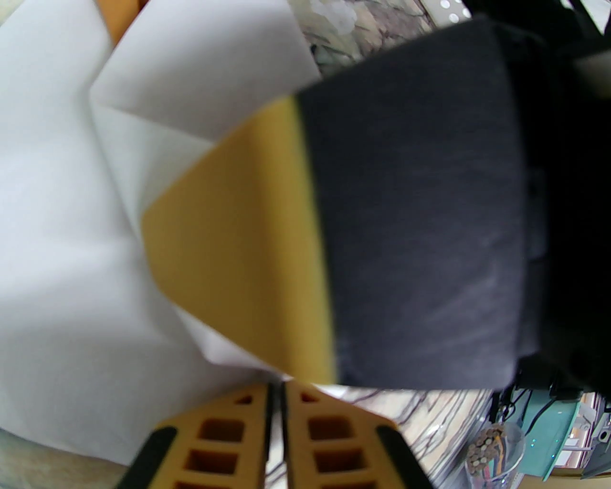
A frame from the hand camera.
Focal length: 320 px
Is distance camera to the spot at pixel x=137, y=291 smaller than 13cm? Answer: yes
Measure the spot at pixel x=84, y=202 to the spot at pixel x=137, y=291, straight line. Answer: 2.6cm
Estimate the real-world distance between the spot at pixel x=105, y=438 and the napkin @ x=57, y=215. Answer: 6.1cm
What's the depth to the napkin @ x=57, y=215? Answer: 6.2cm
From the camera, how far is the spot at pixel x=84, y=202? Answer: 6.7cm
